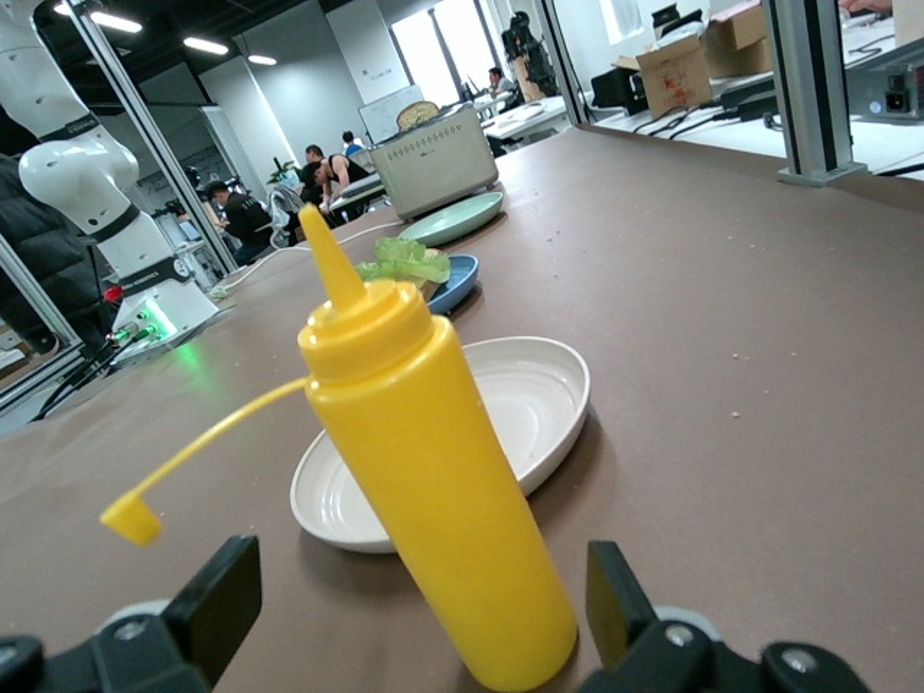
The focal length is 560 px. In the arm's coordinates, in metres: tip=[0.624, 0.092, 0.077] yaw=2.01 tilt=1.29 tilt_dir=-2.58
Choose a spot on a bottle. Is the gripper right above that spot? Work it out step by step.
Bottle: pixel (433, 477)
Spot straight below the gripper: (428, 552)
Gap right in the picture ≈ 0.011 m
Gap up in the picture ≈ 0.006 m
Picture right, in the arm's axes = (cos(yaw), sin(yaw)) = (cos(2.01), sin(2.01)) = (-0.425, 0.905)
Picture up, in the arm's axes = (-sin(yaw), cos(yaw)) = (-0.905, -0.425)
Move = gap right × picture right + gap up × picture up = 0.011 × (-0.425, 0.905) + 0.006 × (-0.905, -0.425) = (-0.010, 0.007) m
Goal = tip + move = (0.624, 0.092) + (-0.010, 0.007) = (0.614, 0.099) m
Length of the move = √((-0.010)² + 0.007²) = 0.012 m
Lined up (within 0.02 m)? 0.012 < 0.02, so yes
